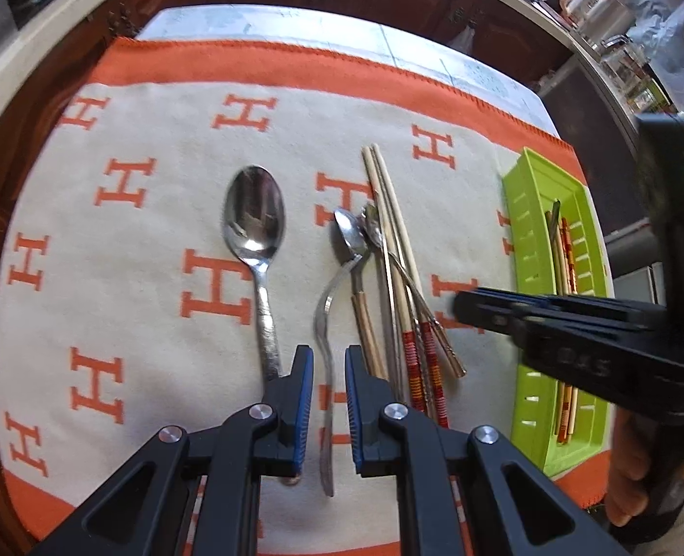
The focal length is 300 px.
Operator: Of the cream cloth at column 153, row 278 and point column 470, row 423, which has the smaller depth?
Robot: The cream cloth at column 153, row 278.
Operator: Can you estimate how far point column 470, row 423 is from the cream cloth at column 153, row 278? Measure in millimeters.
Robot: 242 mm.
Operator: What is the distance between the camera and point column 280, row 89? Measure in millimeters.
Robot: 225 mm.
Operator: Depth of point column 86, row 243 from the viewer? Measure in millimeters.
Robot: 152 mm.
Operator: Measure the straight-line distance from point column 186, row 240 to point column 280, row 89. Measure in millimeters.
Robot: 159 mm.
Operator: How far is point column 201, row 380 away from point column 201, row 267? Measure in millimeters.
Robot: 70 mm.
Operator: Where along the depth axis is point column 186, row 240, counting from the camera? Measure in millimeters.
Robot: 174 mm.
